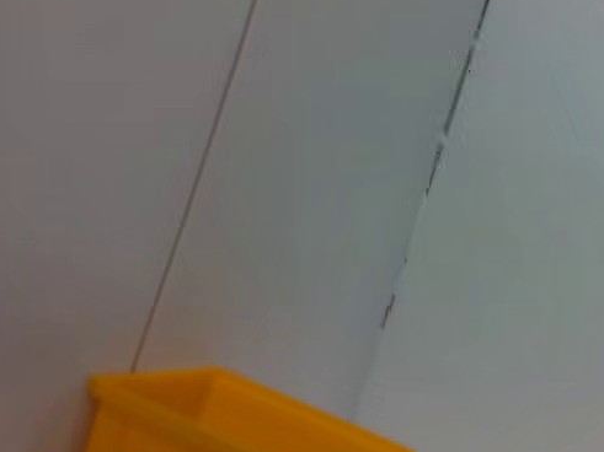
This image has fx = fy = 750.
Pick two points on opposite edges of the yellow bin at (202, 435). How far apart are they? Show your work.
Real size ≈ 19.3 cm
Edge pixels: (90, 435), (375, 435)
Apparent size = 375 - 90 = 285 px
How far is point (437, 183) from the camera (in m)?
0.874
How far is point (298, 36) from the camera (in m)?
0.568
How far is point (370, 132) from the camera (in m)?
0.705
